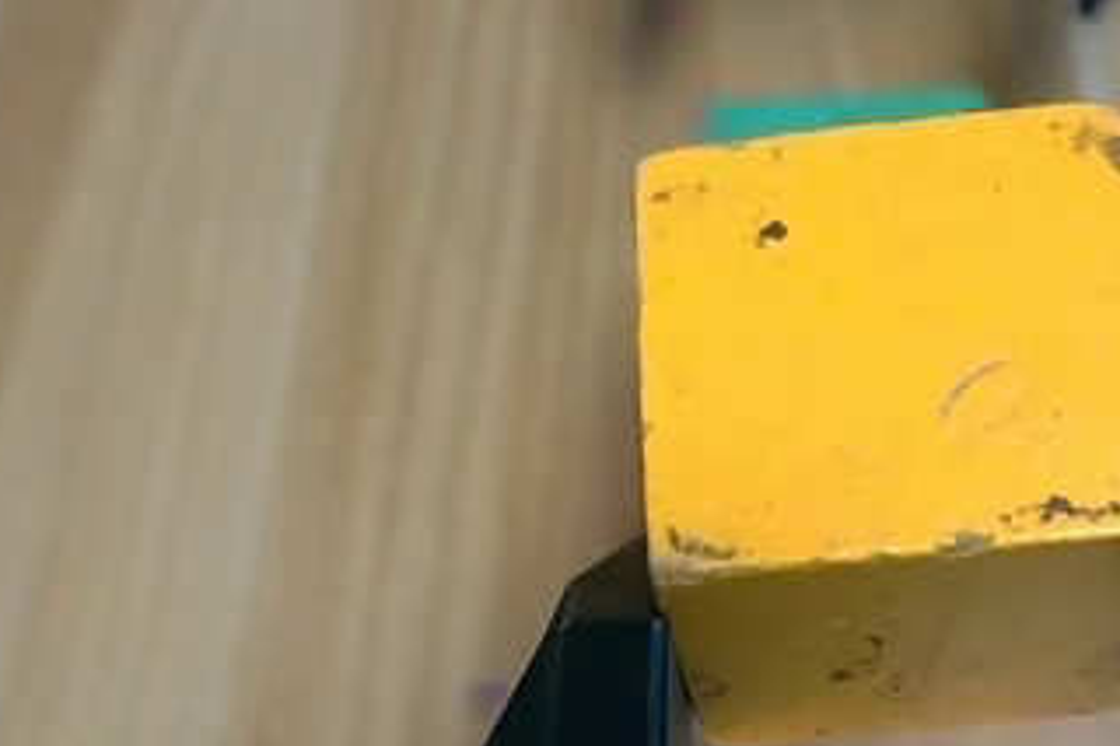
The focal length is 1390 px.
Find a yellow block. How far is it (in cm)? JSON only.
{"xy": [936, 502], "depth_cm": 10.1}
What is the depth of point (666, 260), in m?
0.11
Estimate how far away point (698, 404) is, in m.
0.11
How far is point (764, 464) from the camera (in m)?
0.10
